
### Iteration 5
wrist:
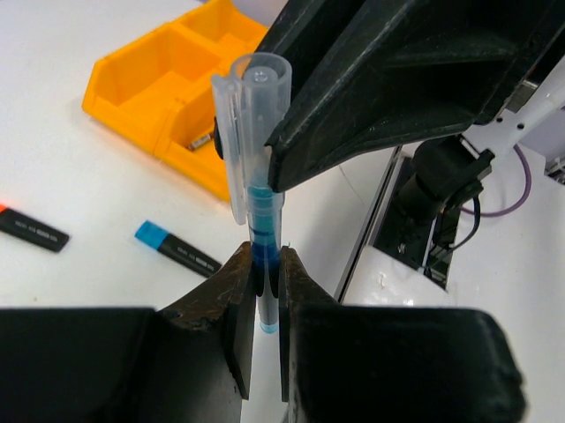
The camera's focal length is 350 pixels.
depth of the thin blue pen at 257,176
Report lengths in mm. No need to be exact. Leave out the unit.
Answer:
85
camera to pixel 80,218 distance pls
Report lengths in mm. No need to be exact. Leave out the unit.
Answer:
405

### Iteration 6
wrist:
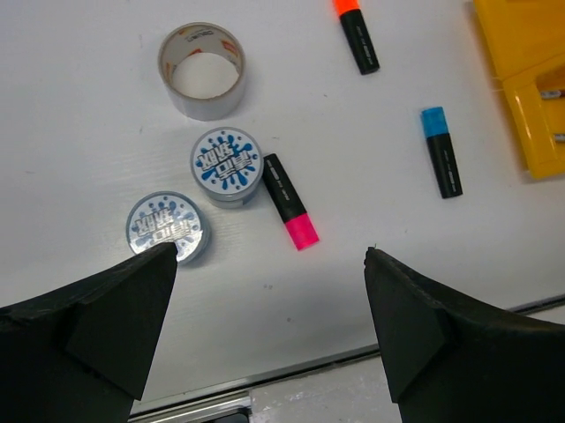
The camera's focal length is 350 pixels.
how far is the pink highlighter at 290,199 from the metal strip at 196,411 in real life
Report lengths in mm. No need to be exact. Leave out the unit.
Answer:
227
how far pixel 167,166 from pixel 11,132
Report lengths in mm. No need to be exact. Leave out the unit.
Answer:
158

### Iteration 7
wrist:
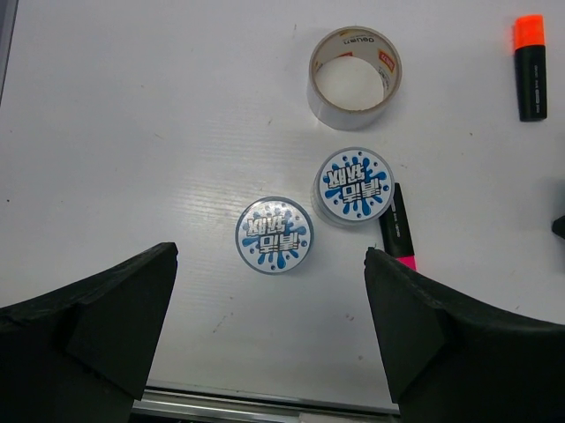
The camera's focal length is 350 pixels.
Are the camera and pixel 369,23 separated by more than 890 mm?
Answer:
nope

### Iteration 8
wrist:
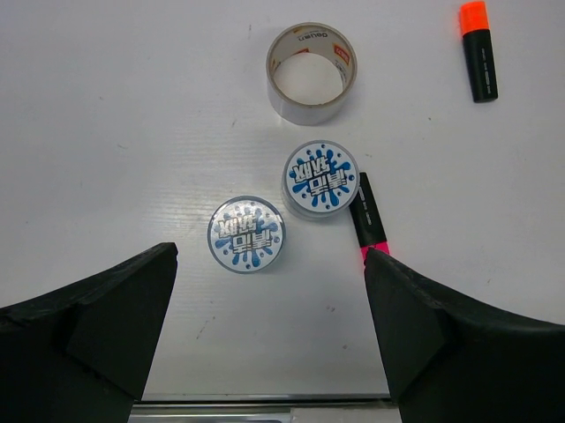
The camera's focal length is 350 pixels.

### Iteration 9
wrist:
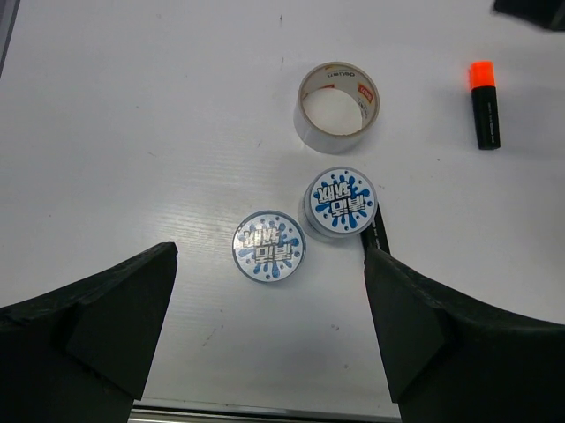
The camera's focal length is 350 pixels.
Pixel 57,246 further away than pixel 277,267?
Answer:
yep

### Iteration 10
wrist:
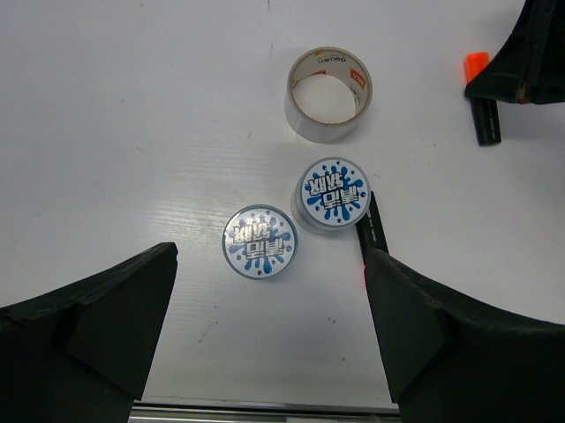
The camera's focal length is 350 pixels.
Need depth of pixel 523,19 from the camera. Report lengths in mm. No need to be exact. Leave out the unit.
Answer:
299
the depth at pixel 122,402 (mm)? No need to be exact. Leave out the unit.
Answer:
101
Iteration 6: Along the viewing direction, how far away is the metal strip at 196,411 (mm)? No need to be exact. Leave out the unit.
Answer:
333
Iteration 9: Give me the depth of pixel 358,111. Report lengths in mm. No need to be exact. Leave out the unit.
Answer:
400
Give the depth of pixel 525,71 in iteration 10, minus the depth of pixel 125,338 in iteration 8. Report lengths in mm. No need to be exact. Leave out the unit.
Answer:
197
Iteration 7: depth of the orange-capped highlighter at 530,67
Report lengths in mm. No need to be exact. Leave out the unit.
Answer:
339
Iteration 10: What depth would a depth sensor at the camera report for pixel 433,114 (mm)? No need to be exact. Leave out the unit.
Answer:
389
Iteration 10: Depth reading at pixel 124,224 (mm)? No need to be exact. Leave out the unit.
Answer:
352
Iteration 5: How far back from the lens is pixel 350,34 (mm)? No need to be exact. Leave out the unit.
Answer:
69
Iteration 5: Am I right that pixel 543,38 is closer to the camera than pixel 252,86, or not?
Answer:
nope
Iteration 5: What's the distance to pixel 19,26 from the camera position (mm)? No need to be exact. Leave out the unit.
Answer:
543
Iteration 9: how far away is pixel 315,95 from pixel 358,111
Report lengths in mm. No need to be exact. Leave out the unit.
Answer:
53
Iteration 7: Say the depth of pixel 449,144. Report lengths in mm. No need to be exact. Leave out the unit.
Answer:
351
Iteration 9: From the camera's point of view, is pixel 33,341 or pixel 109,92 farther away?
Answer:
pixel 109,92
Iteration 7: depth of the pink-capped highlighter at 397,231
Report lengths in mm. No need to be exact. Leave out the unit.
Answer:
332
